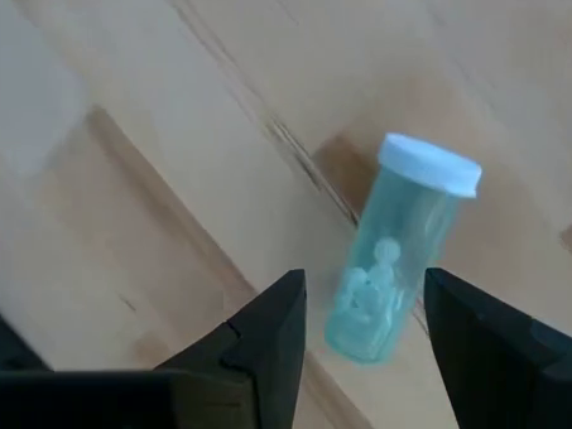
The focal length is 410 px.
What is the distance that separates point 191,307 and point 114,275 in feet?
0.099

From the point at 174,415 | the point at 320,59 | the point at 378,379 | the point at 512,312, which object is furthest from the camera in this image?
the point at 378,379

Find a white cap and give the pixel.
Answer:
(431,164)

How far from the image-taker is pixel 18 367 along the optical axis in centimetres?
17.1

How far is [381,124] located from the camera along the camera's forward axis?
113mm

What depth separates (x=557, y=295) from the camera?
0.366 feet

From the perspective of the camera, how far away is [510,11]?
98 mm

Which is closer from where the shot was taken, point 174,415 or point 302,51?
point 174,415

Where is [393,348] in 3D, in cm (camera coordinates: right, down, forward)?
(3.5, 4.3, 12.8)

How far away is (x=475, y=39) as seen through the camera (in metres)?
0.102

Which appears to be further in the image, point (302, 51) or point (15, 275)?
point (15, 275)

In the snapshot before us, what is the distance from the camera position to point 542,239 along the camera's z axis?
0.109m

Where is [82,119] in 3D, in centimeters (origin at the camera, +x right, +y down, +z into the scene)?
(-6.5, -3.1, 13.9)

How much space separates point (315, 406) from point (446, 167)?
0.317 ft

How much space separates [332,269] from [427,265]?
0.029m

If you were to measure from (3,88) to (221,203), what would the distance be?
0.082 meters

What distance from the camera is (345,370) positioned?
13.7cm

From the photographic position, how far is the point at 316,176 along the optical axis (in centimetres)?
12.2
